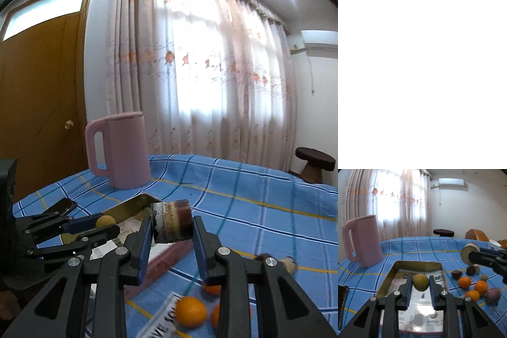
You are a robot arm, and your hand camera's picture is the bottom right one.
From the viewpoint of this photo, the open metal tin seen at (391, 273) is 21.6 centimetres away.
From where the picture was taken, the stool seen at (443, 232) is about 200.4 centimetres away.
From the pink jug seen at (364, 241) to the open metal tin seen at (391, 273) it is 17.6 centimetres.
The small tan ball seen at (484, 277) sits 20.6 centimetres from the camera.
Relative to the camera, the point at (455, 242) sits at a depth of 44.1 centimetres.
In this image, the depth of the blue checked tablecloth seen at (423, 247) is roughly 41.7 centimetres.
